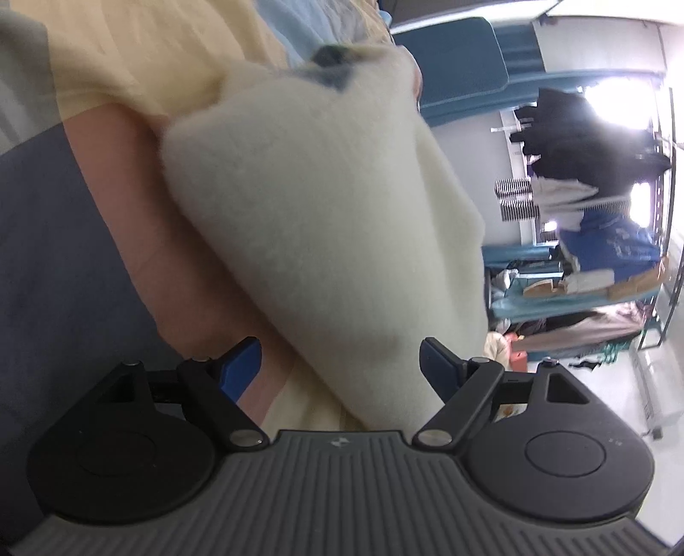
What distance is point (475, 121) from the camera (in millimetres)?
1921

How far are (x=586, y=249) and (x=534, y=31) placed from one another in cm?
139.2

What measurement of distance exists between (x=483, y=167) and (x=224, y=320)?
7.651 ft

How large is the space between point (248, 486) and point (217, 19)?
245 millimetres

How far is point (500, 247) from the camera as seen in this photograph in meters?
2.329

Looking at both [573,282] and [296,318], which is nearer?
[296,318]

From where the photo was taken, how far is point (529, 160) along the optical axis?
1.426m

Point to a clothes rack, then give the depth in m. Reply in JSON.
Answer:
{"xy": [590, 180], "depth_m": 1.057}

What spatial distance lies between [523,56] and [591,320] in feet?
5.590

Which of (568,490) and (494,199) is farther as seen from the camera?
(494,199)

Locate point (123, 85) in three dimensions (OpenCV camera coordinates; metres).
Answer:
(-0.094, -0.078, 0.096)

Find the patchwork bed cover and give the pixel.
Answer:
(64, 257)

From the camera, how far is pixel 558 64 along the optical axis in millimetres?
1386

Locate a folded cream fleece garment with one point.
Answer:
(325,205)

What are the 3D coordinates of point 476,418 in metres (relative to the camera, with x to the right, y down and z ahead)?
(0.034, 0.038, 0.070)

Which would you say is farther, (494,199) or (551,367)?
(494,199)

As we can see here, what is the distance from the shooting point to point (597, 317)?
4.846ft

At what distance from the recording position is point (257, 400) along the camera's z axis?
0.550 ft

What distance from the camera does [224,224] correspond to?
0.400ft

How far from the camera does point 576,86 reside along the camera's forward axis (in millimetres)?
1393
